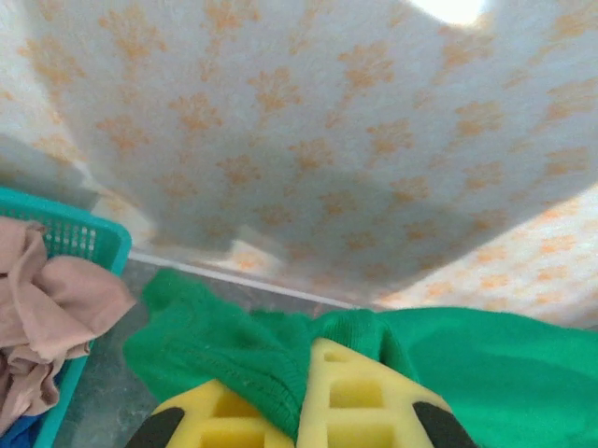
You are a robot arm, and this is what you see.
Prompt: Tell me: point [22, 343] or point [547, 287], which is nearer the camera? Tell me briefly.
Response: Point [22, 343] is the nearer one.

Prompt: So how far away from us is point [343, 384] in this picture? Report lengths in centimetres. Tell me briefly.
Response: The depth is 7.1 centimeters.

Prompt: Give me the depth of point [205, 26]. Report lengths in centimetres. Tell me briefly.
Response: I'd say 32.8 centimeters.

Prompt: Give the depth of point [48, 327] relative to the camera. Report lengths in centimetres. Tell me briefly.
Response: It's about 34.0 centimeters away.

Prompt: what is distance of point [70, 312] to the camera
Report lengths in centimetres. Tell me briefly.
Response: It's roughly 37.0 centimeters from the lens.

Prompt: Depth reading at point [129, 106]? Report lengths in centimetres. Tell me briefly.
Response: Close to 39.7 centimeters.

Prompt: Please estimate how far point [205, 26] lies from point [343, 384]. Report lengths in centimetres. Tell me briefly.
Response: Roughly 34.4 centimeters.

